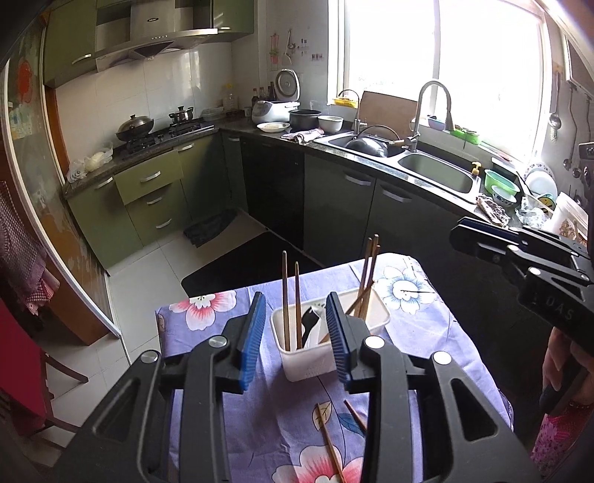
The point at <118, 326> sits 42.9 in from the camera.
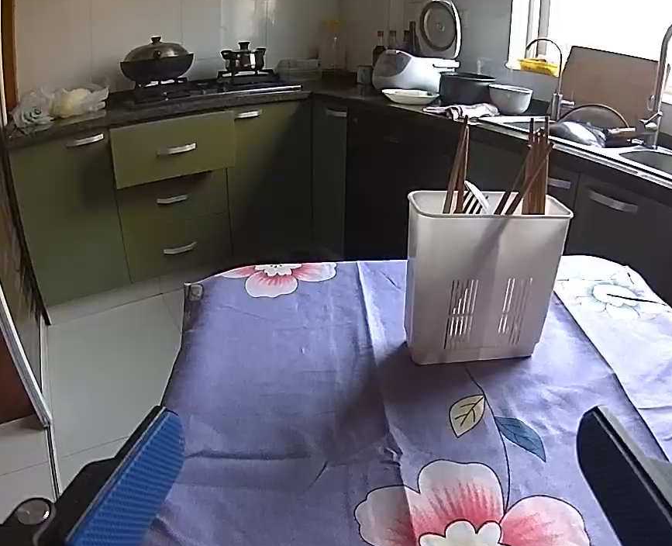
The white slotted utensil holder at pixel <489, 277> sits 16.2 in from the camera.
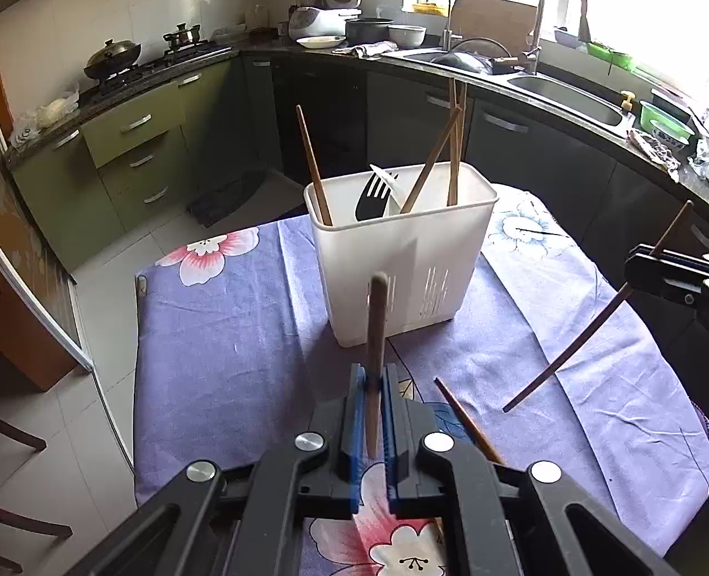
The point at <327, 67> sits 43.0 in from the camera.
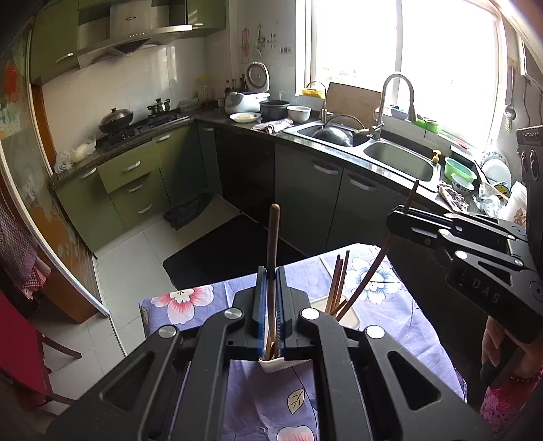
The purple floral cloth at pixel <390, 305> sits 16.0 in from the camera.
